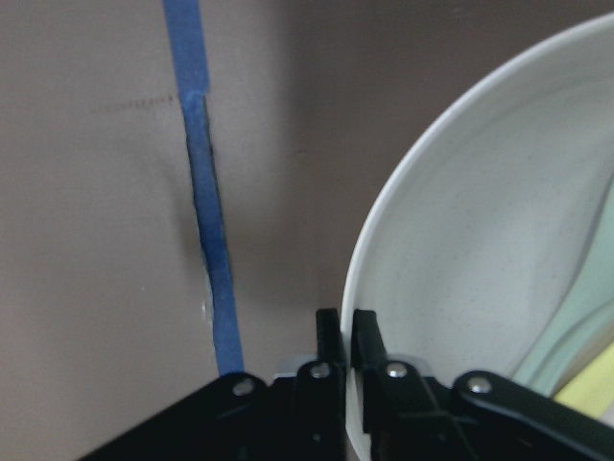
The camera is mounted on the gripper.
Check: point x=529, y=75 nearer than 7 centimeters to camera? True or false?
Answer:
False.
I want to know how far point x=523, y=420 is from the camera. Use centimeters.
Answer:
That's 9.2 centimeters.
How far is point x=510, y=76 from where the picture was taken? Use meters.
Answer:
Somewhere near 0.133 meters.
